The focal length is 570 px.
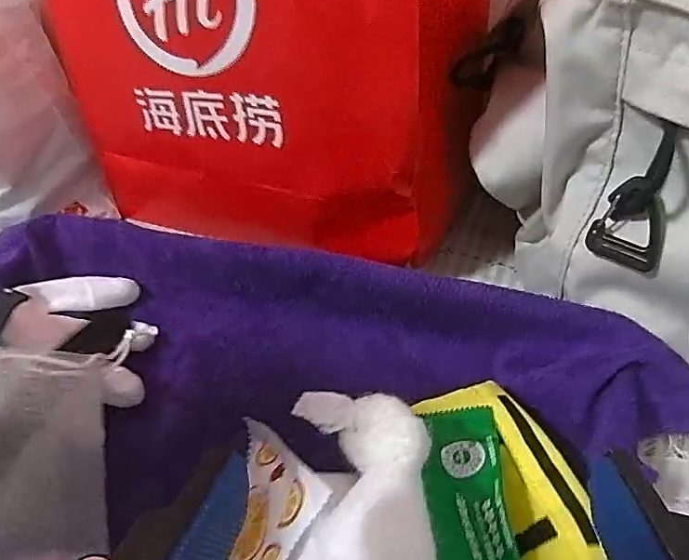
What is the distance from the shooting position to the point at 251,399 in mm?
259

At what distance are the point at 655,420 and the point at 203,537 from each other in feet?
0.676

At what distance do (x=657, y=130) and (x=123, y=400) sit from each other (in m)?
0.262

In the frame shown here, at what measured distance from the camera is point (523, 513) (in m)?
0.177

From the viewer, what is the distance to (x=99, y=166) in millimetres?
380

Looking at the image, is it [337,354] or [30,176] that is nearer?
[337,354]

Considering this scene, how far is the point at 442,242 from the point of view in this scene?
31.5cm

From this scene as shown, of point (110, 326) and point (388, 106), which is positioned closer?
point (388, 106)

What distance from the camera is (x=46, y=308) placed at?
0.269 metres

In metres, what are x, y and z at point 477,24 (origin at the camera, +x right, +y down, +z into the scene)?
(0.065, -0.134, 0.271)

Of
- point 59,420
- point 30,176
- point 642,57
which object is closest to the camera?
point 642,57

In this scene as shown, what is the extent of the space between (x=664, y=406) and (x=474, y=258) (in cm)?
14.2

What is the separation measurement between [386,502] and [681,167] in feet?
0.556

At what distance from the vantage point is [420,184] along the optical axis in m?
0.269

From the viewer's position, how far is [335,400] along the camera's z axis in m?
0.195

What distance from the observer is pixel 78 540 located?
19.9cm

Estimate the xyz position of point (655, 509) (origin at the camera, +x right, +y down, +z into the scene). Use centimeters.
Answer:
(5.1, 3.8, 7.9)
